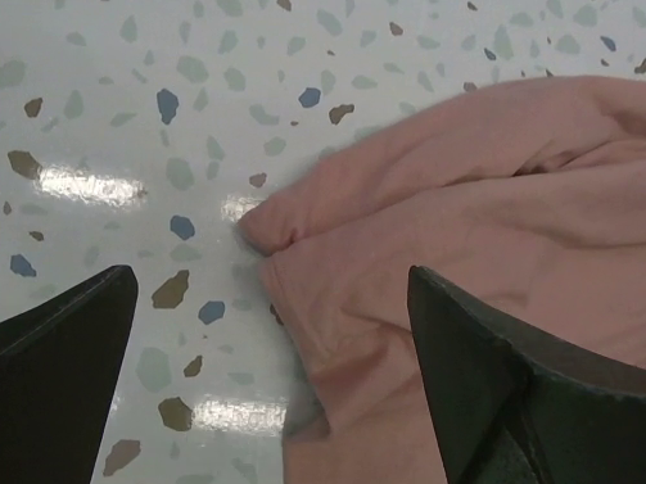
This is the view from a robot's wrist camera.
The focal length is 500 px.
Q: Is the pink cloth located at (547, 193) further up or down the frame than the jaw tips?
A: In the frame, the pink cloth located at (547, 193) appears further up.
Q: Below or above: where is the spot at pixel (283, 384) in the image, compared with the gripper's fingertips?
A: The spot at pixel (283, 384) appears below the gripper's fingertips in the image.
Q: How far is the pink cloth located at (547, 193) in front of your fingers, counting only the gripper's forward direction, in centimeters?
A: I'd say 11.2 cm.
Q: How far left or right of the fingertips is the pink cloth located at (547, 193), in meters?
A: About 0.155 m to the right, I think.
